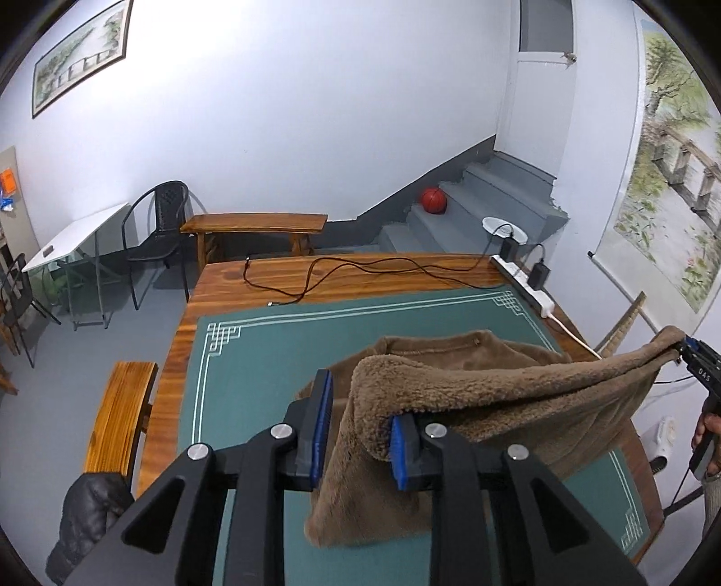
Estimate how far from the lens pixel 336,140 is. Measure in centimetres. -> 162.1 centimetres
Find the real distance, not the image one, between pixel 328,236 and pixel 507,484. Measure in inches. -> 84.6 inches
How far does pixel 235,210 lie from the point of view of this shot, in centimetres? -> 178.0 centimetres
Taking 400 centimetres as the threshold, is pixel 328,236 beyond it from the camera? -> nope
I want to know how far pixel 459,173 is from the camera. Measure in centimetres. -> 194.2 centimetres
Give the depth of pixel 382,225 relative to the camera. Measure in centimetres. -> 213.7 centimetres
